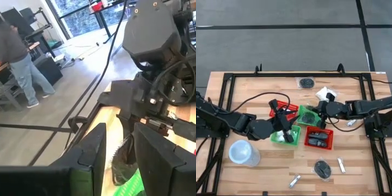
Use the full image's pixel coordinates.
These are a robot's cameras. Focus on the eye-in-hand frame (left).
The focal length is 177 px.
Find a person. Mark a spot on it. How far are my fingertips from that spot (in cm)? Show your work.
Where the fingertips would meet: pixel (122, 130), depth ≈ 11.0 cm
Person: pixel (12, 54), depth ≈ 279.4 cm
Forward = object depth - fingertip depth = 279.4 - 11.0 = 268.4 cm
Right of the fingertips ≈ -149.9 cm
Down from the fingertips ≈ -73.6 cm
Distance = √(forward² + right² + down²) = √(268.4² + (-149.9)² + (-73.6)²) = 316.1 cm
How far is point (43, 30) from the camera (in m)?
4.072
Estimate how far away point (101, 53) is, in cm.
422.4
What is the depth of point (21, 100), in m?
3.822
